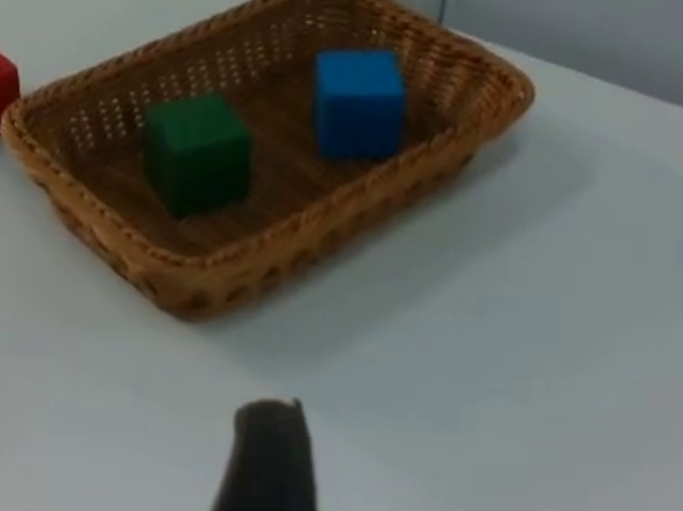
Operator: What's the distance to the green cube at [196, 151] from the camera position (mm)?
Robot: 615
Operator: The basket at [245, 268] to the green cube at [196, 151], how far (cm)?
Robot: 9.8
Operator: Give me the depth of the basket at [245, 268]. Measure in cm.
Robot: 54.2
